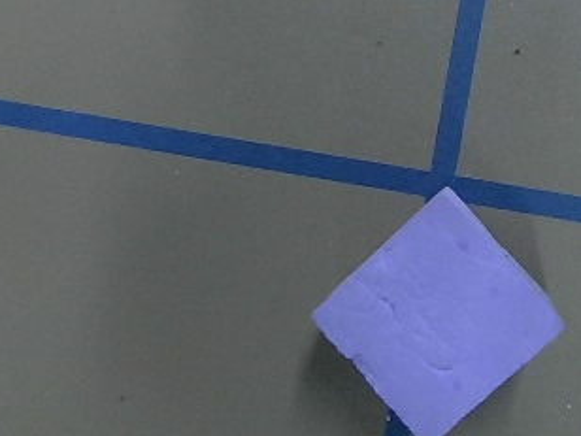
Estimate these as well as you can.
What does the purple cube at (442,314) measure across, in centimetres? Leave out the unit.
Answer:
6.1
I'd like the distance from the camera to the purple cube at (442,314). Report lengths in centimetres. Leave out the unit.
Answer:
28.3
